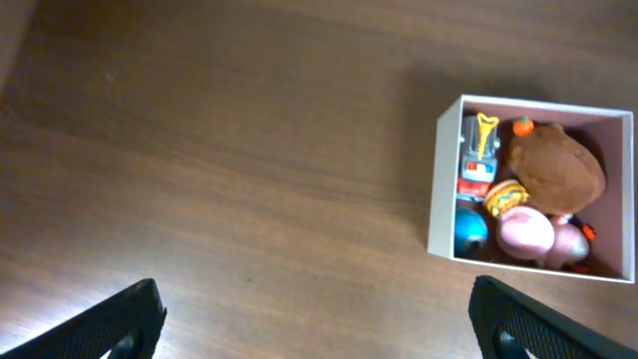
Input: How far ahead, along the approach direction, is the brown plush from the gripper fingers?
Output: 273 mm
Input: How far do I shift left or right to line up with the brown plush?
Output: 274 mm to the right
